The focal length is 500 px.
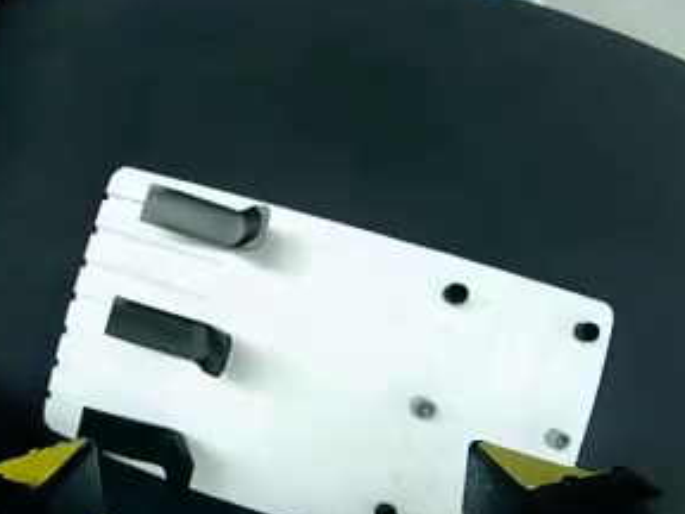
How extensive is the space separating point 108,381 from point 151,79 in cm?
18.5

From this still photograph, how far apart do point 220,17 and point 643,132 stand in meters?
0.29

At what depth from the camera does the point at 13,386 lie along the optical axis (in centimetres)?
25.2

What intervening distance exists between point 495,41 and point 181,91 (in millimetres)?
200

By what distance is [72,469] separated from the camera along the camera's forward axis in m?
0.08

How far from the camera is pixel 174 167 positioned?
27.4cm

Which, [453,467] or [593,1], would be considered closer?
[453,467]

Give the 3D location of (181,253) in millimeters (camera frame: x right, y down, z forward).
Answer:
(-85, -2, 258)

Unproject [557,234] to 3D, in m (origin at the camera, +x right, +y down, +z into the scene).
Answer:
(0.125, -0.013, 0.272)

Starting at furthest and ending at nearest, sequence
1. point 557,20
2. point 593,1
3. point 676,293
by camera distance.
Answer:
point 593,1 → point 557,20 → point 676,293

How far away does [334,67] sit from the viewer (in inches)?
11.24

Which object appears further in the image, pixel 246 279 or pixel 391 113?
pixel 391 113

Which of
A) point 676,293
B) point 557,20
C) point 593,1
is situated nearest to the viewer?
point 676,293

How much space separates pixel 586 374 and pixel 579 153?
0.428 feet

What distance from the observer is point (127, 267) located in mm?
256

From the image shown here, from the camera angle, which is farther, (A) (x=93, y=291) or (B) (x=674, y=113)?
(B) (x=674, y=113)

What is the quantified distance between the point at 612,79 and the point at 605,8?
1.19 m

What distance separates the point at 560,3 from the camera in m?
1.15

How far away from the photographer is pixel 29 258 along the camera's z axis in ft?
0.87

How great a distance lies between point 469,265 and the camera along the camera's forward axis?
0.852 ft

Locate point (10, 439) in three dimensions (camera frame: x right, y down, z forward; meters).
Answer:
(-0.203, 0.115, 0.247)

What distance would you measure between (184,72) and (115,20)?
0.07 metres

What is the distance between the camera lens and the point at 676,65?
295 millimetres
